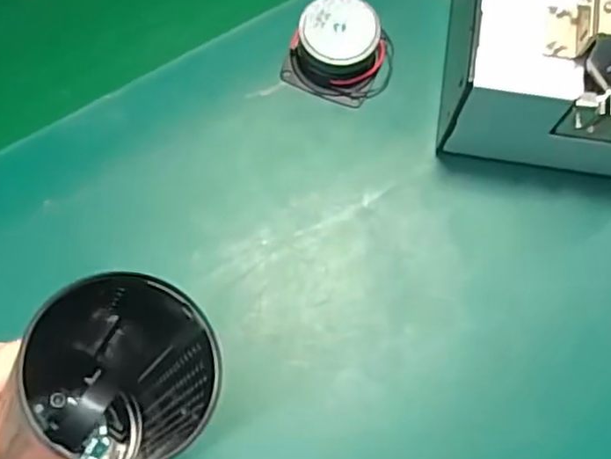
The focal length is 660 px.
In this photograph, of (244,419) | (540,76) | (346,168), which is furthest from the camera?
(346,168)

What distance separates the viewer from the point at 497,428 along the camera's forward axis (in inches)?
13.38

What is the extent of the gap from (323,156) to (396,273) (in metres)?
0.079

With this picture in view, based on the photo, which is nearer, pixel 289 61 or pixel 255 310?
pixel 255 310

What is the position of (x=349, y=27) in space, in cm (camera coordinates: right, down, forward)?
(2.4, -11.1, 36.1)

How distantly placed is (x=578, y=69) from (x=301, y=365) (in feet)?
0.633

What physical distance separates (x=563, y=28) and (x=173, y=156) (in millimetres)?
211

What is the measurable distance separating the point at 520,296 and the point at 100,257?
22.6cm

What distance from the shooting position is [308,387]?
0.335 m

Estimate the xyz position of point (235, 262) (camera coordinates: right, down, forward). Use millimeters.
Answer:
(-38, 18, 355)

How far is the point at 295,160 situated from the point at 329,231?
46 mm

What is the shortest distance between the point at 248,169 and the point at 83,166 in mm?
92

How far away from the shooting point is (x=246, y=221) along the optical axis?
364 millimetres

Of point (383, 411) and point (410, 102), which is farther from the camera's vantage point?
point (410, 102)

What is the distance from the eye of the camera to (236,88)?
384 millimetres

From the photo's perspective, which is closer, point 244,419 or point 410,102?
point 244,419

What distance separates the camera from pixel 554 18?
0.304 meters

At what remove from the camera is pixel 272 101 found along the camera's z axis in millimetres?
383

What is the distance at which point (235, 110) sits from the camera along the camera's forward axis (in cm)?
38.1

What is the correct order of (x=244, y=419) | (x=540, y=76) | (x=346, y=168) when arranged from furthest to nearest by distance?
(x=346, y=168)
(x=244, y=419)
(x=540, y=76)

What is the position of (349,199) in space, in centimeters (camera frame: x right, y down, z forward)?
(2.4, -1.7, 36.7)

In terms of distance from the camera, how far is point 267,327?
342 millimetres

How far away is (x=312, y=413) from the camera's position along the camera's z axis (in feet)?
1.093
